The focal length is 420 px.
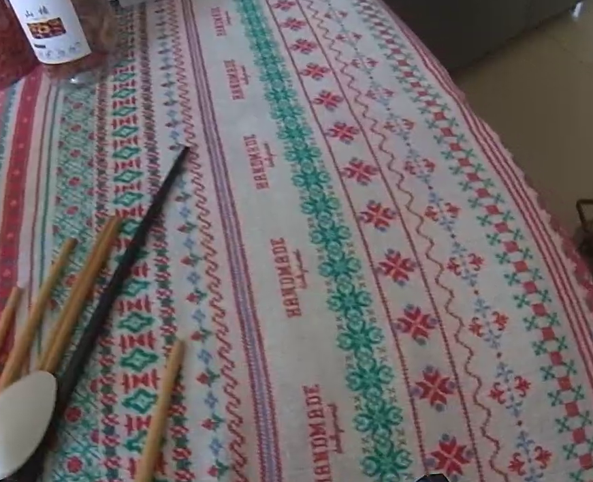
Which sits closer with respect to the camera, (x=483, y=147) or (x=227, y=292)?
(x=227, y=292)

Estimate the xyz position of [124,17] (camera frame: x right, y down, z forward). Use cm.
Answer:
(-12.7, -18.2, 35.5)

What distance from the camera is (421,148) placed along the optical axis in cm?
26.5

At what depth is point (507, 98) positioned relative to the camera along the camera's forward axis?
29.75 inches

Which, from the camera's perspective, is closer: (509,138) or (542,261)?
(542,261)

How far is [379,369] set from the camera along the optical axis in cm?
19.7

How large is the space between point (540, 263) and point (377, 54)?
17.2cm

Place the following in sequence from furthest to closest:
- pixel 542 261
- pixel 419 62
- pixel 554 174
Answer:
pixel 554 174 → pixel 419 62 → pixel 542 261

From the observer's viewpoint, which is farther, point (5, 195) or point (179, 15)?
point (179, 15)

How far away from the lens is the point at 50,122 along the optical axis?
0.951ft

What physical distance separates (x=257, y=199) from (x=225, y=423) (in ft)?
0.364

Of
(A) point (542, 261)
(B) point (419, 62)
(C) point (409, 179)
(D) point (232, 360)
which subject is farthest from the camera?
(B) point (419, 62)

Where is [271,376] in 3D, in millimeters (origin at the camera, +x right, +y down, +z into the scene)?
(-9, 54, 196)

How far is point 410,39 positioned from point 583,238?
0.676 feet

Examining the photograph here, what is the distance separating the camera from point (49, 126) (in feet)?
0.943

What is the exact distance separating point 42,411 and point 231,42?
10.25 inches

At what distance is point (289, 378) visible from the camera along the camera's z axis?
0.195 meters

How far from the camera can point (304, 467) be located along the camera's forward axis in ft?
0.573

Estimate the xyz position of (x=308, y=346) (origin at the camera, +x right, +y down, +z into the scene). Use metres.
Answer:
(0.005, 0.043, 0.203)

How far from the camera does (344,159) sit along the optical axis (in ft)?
0.857

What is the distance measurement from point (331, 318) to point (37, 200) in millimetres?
174

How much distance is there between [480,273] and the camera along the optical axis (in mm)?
220

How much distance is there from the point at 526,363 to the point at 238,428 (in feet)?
0.404
